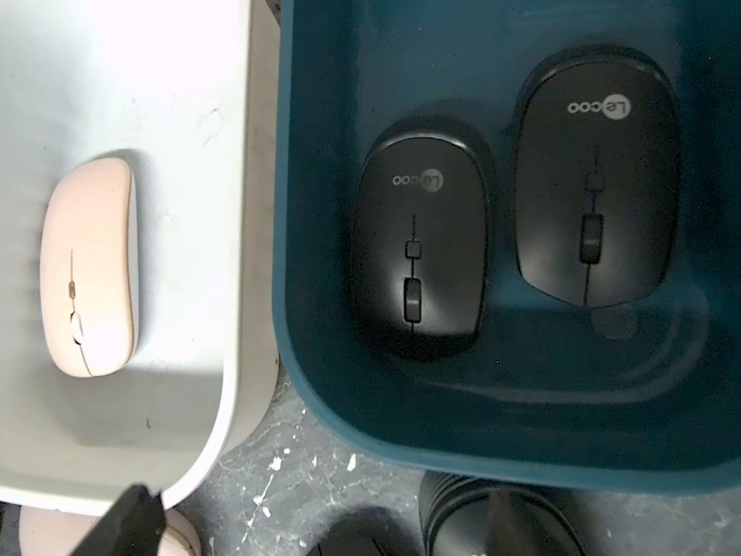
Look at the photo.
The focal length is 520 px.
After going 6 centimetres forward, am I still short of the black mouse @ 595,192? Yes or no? yes
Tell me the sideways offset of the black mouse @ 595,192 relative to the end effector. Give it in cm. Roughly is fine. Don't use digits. ten centimetres right
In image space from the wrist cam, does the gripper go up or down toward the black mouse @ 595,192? up
